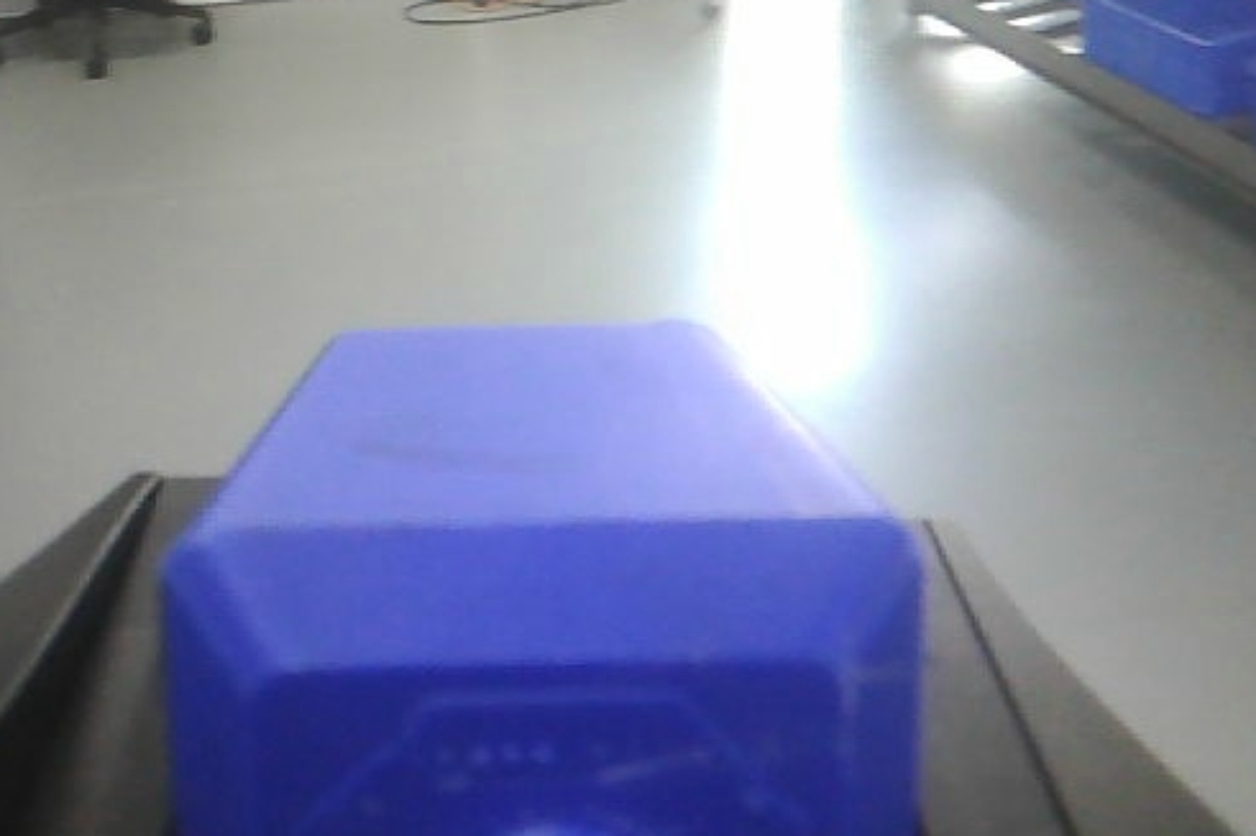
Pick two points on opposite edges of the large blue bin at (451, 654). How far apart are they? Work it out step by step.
Actual span ≈ 4.4 cm
Edges: (167, 654), (917, 654)
Span in pixels = 917 - 167 = 750 px
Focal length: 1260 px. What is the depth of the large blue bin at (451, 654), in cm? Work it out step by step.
Distance from the camera = focal length * actual span / span in pixels = 1260 * 4.4 / 750 = 7.4 cm
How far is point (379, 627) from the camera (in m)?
0.072
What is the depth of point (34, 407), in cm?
202.3
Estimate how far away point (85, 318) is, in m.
2.273
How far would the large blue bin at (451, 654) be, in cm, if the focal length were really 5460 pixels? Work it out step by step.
Distance from the camera = focal length * actual span / span in pixels = 5460 * 4.4 / 750 = 32.0 cm
